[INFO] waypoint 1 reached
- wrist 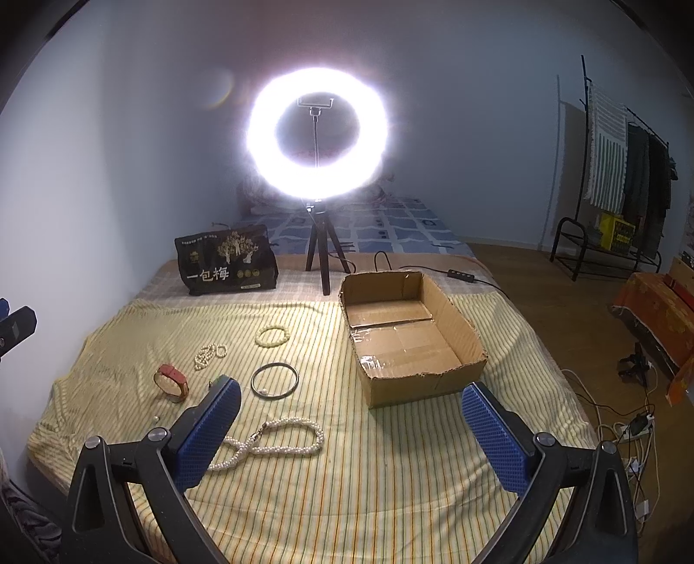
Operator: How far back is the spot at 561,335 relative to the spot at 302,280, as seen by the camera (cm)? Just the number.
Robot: 30.3
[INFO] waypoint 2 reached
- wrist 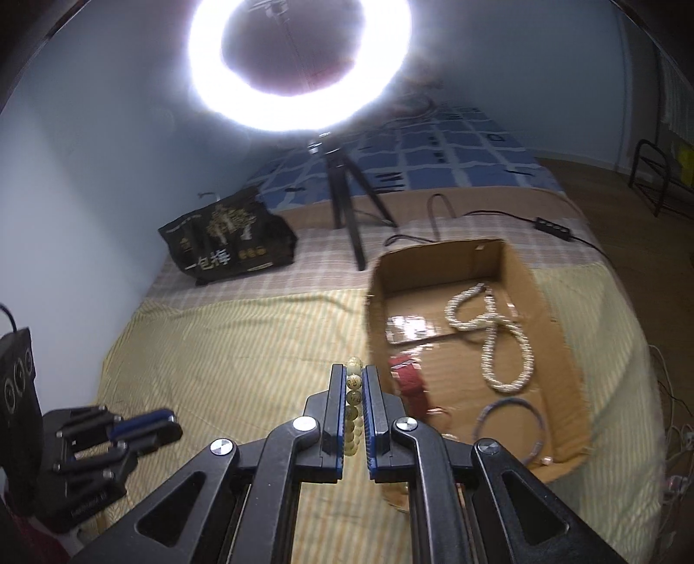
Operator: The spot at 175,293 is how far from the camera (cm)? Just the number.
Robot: 49.6
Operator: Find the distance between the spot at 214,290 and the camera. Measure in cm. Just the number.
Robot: 45.9
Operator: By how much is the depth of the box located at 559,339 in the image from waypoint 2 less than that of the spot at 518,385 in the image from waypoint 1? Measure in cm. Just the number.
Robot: 15.6
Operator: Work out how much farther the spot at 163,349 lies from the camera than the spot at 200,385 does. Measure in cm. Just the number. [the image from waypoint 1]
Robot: 5.7
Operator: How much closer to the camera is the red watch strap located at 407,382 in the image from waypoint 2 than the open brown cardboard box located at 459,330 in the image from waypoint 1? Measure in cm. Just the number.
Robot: 18.8
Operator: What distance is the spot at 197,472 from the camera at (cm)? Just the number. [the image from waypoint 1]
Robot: 6.3
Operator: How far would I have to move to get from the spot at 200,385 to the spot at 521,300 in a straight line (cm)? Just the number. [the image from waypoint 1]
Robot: 142.4
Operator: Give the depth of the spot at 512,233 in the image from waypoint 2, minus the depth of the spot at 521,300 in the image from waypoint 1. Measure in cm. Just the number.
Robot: -83.4
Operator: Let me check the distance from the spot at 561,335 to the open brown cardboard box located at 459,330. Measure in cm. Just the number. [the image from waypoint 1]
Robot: 98.1
